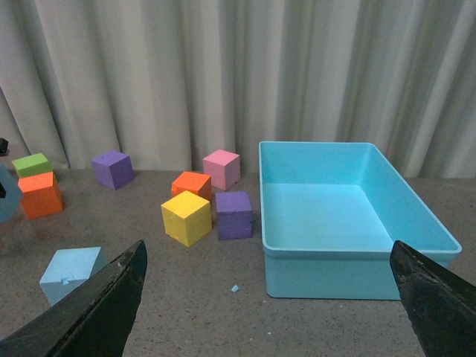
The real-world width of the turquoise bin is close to 283mm.
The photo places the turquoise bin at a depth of 605mm.
